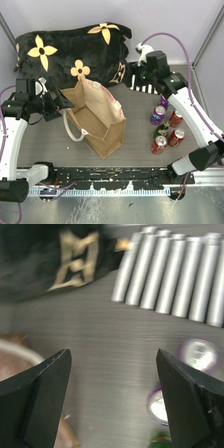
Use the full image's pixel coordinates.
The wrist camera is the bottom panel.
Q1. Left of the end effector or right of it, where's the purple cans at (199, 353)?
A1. right

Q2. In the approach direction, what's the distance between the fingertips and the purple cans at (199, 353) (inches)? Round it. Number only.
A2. 4

